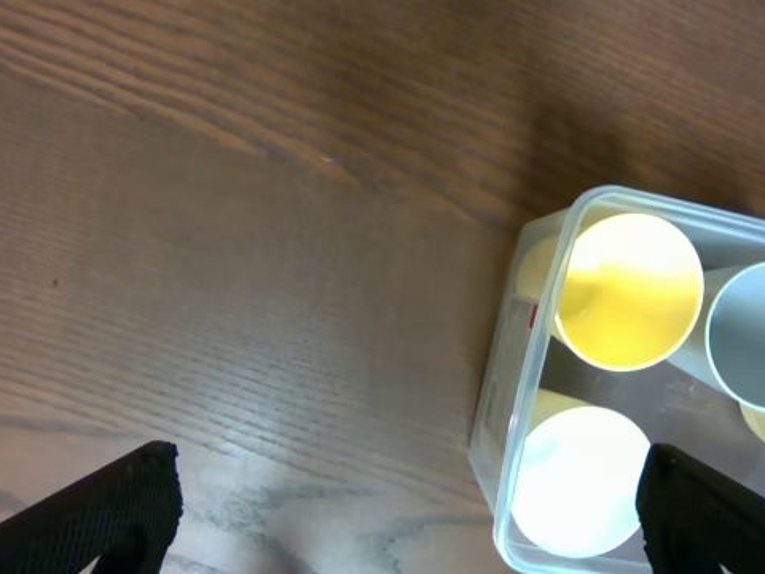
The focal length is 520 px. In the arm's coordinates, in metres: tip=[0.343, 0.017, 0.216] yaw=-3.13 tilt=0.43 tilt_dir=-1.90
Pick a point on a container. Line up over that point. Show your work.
Container: pixel (687, 416)
Going straight down, the gripper lands at: (346, 324)
Error right in the picture ≈ 0.233 m
Error up in the picture ≈ -0.067 m
Picture right, in the arm's axes = (cos(yaw), sin(yaw)) = (cos(-3.13), sin(-3.13)) = (-1.000, -0.012)
Picture up, in the arm's axes = (-sin(yaw), cos(yaw)) = (0.012, -1.000)
Move = error right × picture right + error up × picture up = 0.233 × (-1.000, -0.012) + (-0.067) × (0.012, -1.000) = (-0.234, 0.064) m
Target = tip + move = (0.343, 0.017) + (-0.234, 0.064) = (0.109, 0.081) m
Length of the move = √((-0.234)² + 0.064²) = 0.243 m
Lined up to begin with (within 0.02 m)? 0.243 ≥ 0.02, so no
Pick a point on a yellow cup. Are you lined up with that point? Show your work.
Yellow cup: pixel (630, 302)
Going straight down, the gripper lands at: (346, 324)
Error right in the picture ≈ 0.159 m
Error up in the picture ≈ 0.017 m
Picture right, in the arm's axes = (cos(yaw), sin(yaw)) = (cos(-3.13), sin(-3.13)) = (-1.000, -0.012)
Picture up, in the arm's axes = (-sin(yaw), cos(yaw)) = (0.012, -1.000)
Move = error right × picture right + error up × picture up = 0.159 × (-1.000, -0.012) + 0.017 × (0.012, -1.000) = (-0.159, -0.019) m
Target = tip + move = (0.343, 0.017) + (-0.159, -0.019) = (0.184, -0.002) m
Length of the move = √((-0.159)² + (-0.019)²) = 0.160 m
Lined up (within 0.02 m)? 0.160 ≥ 0.02, so no
